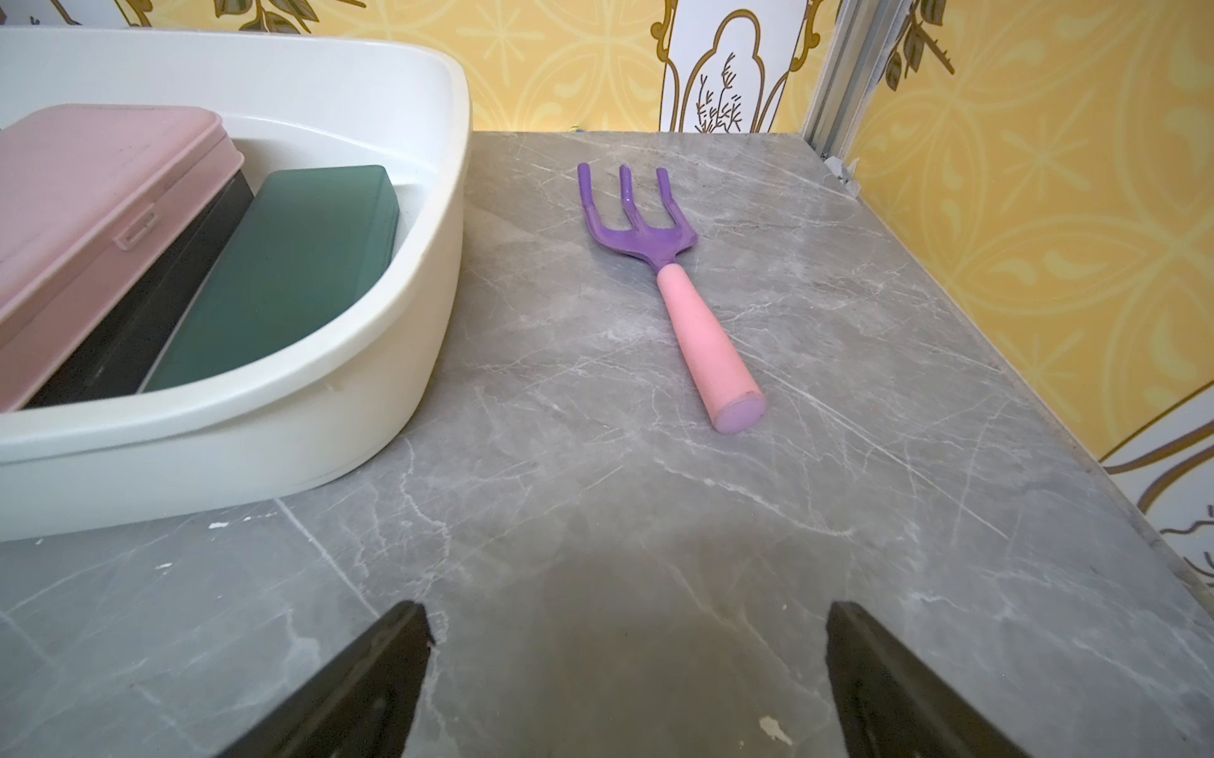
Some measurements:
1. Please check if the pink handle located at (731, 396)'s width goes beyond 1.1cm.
yes
